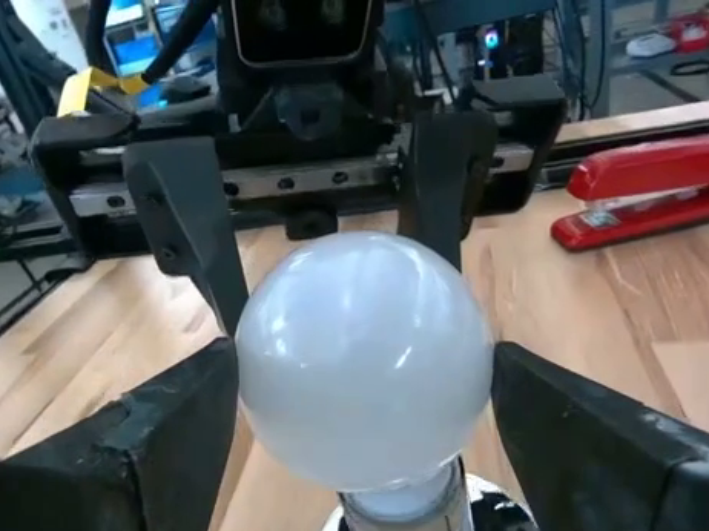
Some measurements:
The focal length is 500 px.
Question: the red stapler near 659,186 less than 20 inches from the end effector fingertips
a) No
b) Yes
Answer: b

Question: How far away from the fingertips is the bulb near 362,338?
a) 0.7 inches
b) 0.3 inches
c) 1.5 inches
Answer: a

